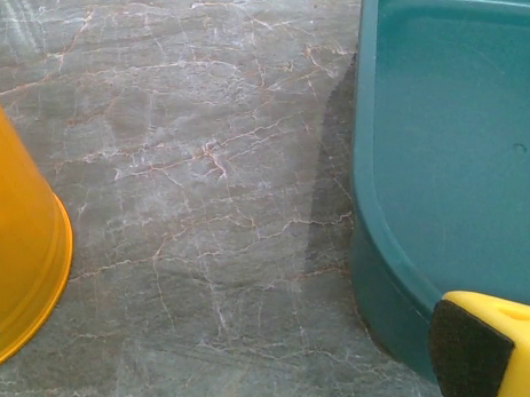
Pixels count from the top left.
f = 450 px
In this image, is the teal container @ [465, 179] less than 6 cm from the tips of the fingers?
no
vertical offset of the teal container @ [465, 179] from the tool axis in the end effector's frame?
2.5 cm down
